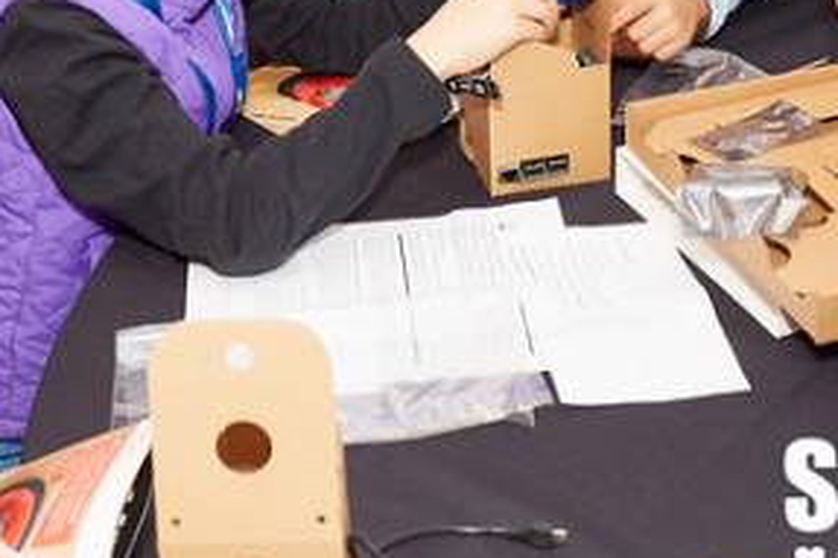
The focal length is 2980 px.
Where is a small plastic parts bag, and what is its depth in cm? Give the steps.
Position in the image: (363, 407)
Opposite edges: (112, 384), (550, 401)
Apparent span = sqrt((550 - 112)^2 + (401 - 384)^2) = 438 px
True span: about 30.3 cm
Distance from the camera = focal length * true span / apparent span = 2980 * 30.3 / 438 = 206.2 cm
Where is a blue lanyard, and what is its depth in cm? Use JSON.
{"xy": [153, 7], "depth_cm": 232.9}
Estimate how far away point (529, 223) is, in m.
2.268
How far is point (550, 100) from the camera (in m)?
2.284
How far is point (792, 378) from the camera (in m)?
2.078
